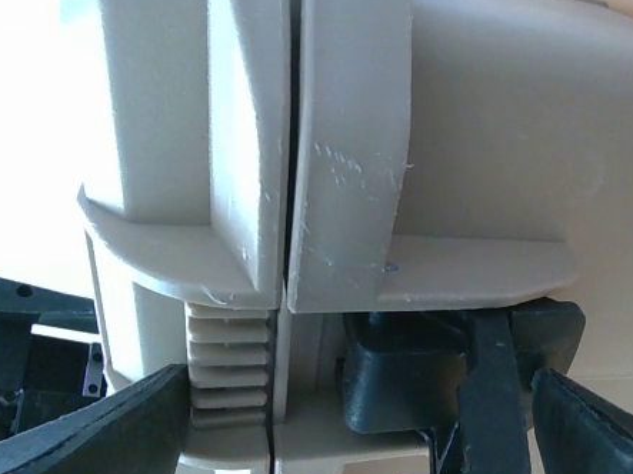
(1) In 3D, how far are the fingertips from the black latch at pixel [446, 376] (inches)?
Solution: 0.9 inches
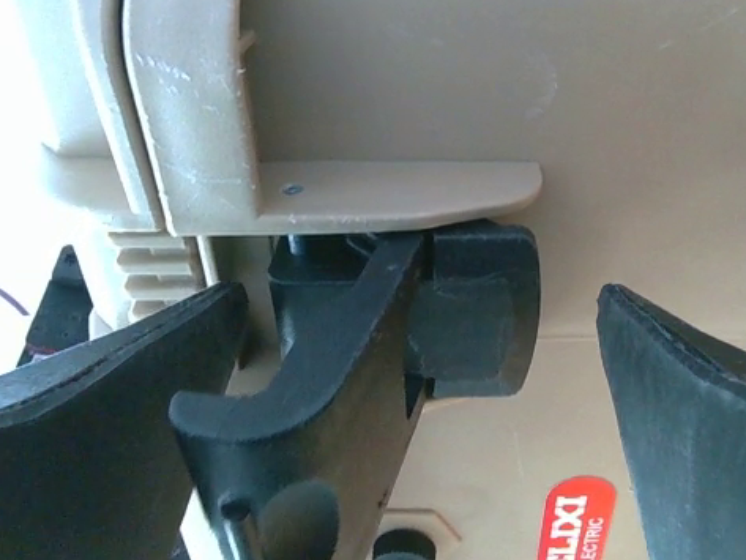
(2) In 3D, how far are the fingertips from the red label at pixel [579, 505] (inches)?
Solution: 4.8 inches
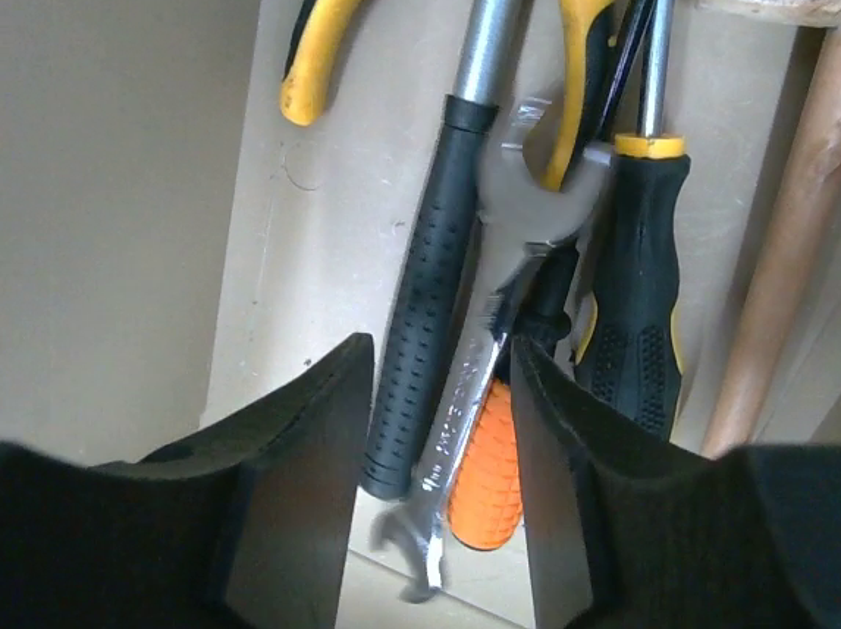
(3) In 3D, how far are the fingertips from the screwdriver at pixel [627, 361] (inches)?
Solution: 1.9 inches
